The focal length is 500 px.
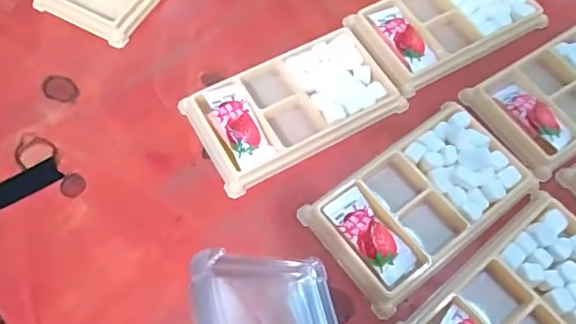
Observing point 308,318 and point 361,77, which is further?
point 361,77

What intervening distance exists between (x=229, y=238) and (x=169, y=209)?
0.138 feet

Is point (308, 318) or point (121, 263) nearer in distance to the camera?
point (308, 318)

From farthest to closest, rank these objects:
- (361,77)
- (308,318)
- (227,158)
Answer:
(361,77)
(227,158)
(308,318)

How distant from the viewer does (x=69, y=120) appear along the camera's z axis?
0.33 m

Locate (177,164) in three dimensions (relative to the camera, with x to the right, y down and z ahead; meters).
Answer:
(-0.071, 0.002, 0.319)

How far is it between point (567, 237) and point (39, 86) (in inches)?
14.00

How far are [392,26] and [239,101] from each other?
0.420ft

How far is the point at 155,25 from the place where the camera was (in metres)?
0.37

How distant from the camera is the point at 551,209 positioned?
30.5 centimetres

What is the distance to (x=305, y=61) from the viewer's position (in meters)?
0.35

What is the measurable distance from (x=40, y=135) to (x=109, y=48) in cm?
8.0

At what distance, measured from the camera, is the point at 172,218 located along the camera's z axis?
303 millimetres

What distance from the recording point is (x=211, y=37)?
0.37 m

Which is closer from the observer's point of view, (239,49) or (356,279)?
(356,279)

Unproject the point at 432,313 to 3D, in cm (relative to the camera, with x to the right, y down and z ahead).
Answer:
(8.0, 8.4, 27.4)

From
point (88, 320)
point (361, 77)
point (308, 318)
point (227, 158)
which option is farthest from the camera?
point (361, 77)

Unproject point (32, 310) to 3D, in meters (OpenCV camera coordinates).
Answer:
(-0.142, 0.083, 0.275)

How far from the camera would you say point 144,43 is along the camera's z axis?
1.183 ft

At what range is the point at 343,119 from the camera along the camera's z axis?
1.061 ft

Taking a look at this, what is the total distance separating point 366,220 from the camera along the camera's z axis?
0.963 feet

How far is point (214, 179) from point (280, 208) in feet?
0.15

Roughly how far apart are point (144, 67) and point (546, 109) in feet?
0.92
